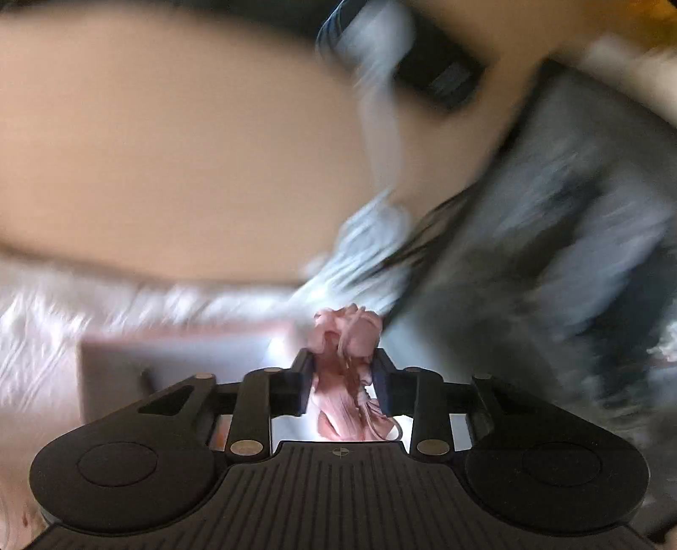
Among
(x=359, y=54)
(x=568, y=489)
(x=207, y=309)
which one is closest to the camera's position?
(x=568, y=489)

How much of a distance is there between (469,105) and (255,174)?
8.71 inches

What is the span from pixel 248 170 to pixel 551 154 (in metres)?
0.256

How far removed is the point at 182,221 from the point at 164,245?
3.0cm

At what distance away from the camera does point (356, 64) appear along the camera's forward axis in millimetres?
199

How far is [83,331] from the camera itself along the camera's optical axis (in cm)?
20.1

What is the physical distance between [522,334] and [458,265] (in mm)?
92

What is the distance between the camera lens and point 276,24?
0.155 metres

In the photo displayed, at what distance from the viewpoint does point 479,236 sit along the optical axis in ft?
0.888

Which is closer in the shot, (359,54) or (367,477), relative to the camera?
(367,477)

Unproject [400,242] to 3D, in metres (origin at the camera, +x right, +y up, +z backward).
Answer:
(0.058, 0.034, -0.295)

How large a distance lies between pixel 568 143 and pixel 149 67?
325 millimetres

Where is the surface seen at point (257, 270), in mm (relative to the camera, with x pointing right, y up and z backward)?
(-83, 8, -314)

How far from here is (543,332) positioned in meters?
0.232

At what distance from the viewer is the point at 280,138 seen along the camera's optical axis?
231mm

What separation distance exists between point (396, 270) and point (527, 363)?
6.70 inches

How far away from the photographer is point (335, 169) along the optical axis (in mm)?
273

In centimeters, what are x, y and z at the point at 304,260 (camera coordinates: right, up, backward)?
(-3.6, 1.8, -33.0)

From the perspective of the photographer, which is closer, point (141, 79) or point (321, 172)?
point (141, 79)

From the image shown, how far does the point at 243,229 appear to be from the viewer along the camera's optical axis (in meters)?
0.275

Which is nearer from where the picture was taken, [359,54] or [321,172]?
[359,54]

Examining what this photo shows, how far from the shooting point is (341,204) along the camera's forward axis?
301 millimetres

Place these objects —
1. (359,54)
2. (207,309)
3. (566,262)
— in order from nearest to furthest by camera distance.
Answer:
(359,54)
(566,262)
(207,309)
